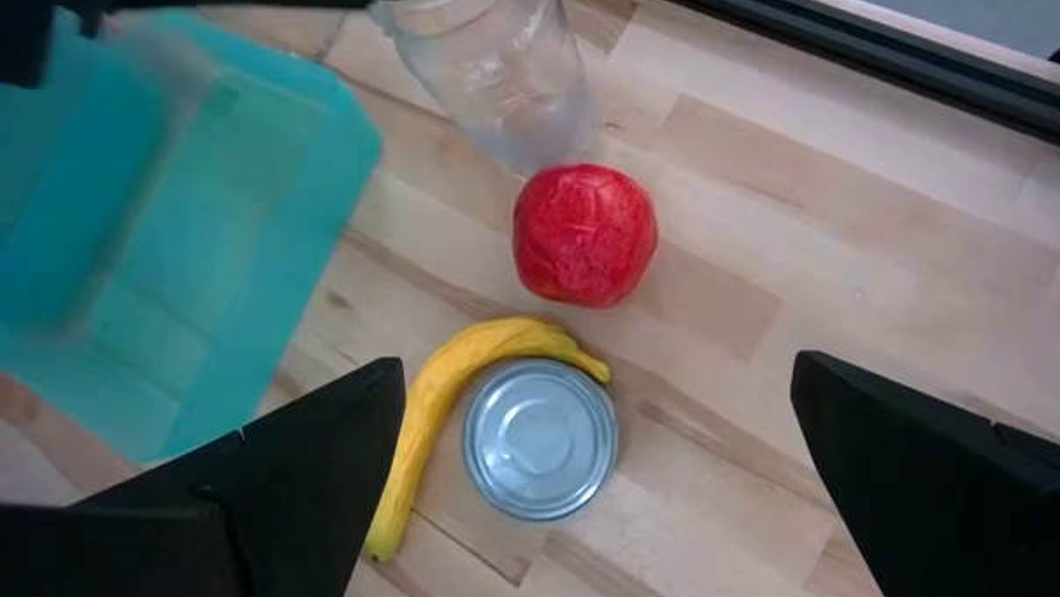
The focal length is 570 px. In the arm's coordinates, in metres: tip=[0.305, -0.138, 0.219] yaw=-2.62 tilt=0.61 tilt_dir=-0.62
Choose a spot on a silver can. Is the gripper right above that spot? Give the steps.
Silver can: at (539, 438)
Spot straight below the gripper: (689, 396)
Error right in the picture ≈ -0.078 m
Error up in the picture ≈ -0.024 m
Picture right, in the arm's axes = (cos(yaw), sin(yaw)) = (cos(-2.62), sin(-2.62)) = (-0.867, -0.498)
Picture up, in the arm's axes = (-sin(yaw), cos(yaw)) = (0.498, -0.867)
Move = error right × picture right + error up × picture up = -0.078 × (-0.867, -0.498) + (-0.024) × (0.498, -0.867) = (0.056, 0.060) m
New position = tip + move = (0.305, -0.138) + (0.056, 0.060) = (0.361, -0.078) m
Length of the move = √(0.056² + 0.060²) = 0.082 m
Lined up (within 0.02 m)? 0.082 ≥ 0.02, so no
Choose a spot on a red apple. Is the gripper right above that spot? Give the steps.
Red apple: at (583, 234)
Spot straight below the gripper: (689, 396)
Error right in the picture ≈ -0.042 m
Error up in the picture ≈ 0.076 m
Picture right, in the arm's axes = (cos(yaw), sin(yaw)) = (cos(-2.62), sin(-2.62)) = (-0.867, -0.498)
Picture up, in the arm's axes = (-sin(yaw), cos(yaw)) = (0.498, -0.867)
Move = error right × picture right + error up × picture up = -0.042 × (-0.867, -0.498) + 0.076 × (0.498, -0.867) = (0.074, -0.045) m
New position = tip + move = (0.305, -0.138) + (0.074, -0.045) = (0.379, -0.183) m
Length of the move = √(0.074² + (-0.045)²) = 0.087 m
Lined up (within 0.02 m)? 0.087 ≥ 0.02, so no
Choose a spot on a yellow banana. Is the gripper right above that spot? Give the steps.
Yellow banana: at (425, 397)
Spot straight below the gripper: (689, 396)
Error right in the picture ≈ -0.144 m
Error up in the picture ≈ -0.002 m
Picture right, in the arm's axes = (cos(yaw), sin(yaw)) = (cos(-2.62), sin(-2.62)) = (-0.867, -0.498)
Picture up, in the arm's axes = (-sin(yaw), cos(yaw)) = (0.498, -0.867)
Move = error right × picture right + error up × picture up = -0.144 × (-0.867, -0.498) + (-0.002) × (0.498, -0.867) = (0.124, 0.073) m
New position = tip + move = (0.305, -0.138) + (0.124, 0.073) = (0.429, -0.065) m
Length of the move = √(0.124² + 0.073²) = 0.144 m
Lined up (within 0.02 m)? 0.144 ≥ 0.02, so no
